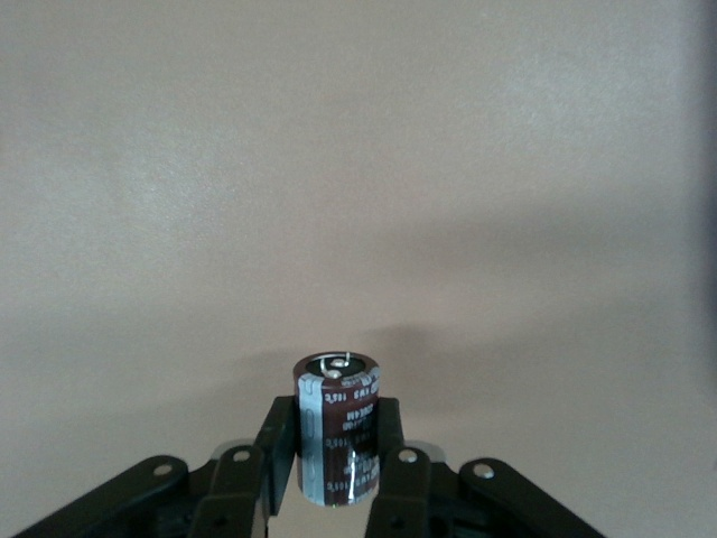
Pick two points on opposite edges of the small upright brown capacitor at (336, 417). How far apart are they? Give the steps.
Real size ≈ 5.1 cm
Edge pixels: (336, 352), (336, 506)
Size in pixels = 506 − 352 = 154 px
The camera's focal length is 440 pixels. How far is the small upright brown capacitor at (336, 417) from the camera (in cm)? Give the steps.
Distance = focal length × real size / size in pixels = 440 × 5.1 / 154 = 14.6 cm
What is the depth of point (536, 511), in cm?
9.4
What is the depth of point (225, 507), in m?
0.090
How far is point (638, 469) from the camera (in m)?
0.235
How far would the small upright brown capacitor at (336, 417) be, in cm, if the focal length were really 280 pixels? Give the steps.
Distance = focal length × real size / size in pixels = 280 × 5.1 / 154 = 9.3 cm
